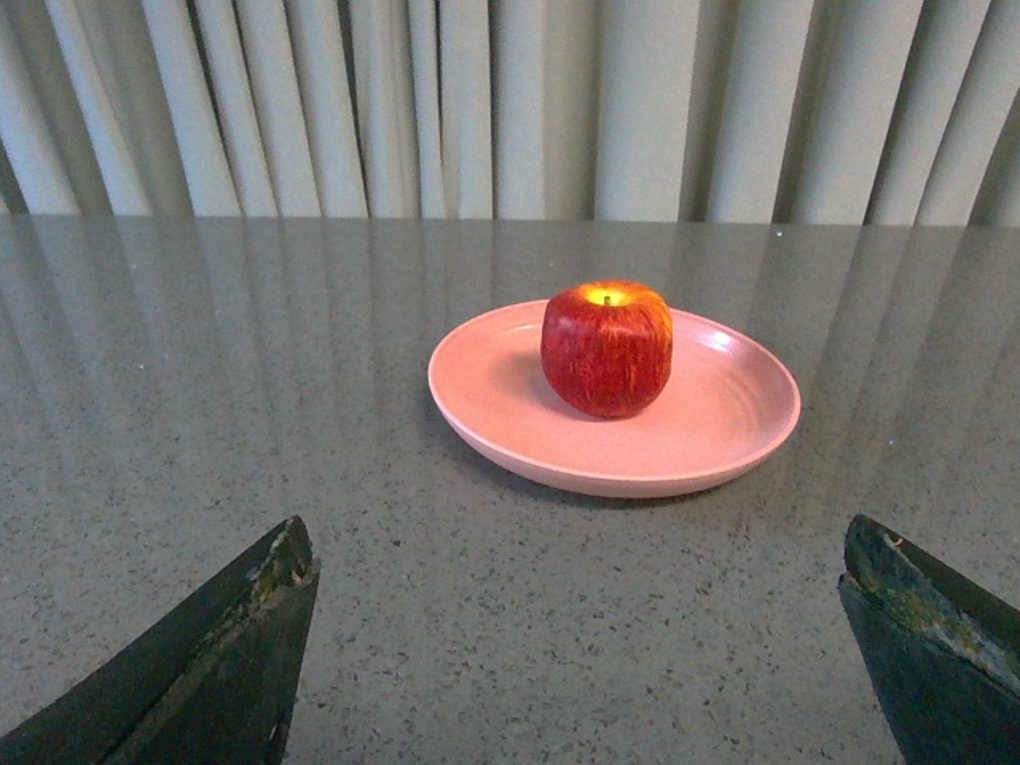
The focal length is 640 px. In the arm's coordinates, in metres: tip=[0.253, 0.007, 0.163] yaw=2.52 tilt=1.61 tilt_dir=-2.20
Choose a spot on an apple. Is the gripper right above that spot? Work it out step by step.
Apple: at (606, 349)
Where the gripper would land: below the picture
Gap right in the picture ≈ 0.041 m
Gap up in the picture ≈ 0.203 m
Picture right, in the arm's axes = (cos(yaw), sin(yaw)) = (cos(2.52), sin(2.52)) = (-0.813, 0.582)
Picture up, in the arm's axes = (-sin(yaw), cos(yaw)) = (-0.582, -0.813)
Move = gap right × picture right + gap up × picture up = 0.041 × (-0.813, 0.582) + 0.203 × (-0.582, -0.813) = (-0.151, -0.141) m
New position = tip + move = (0.253, 0.007) + (-0.151, -0.141) = (0.102, -0.134) m
Distance to move = √((-0.151)² + (-0.141)²) = 0.207 m
Lined up (within 0.02 m)? 0.207 ≥ 0.02, so no
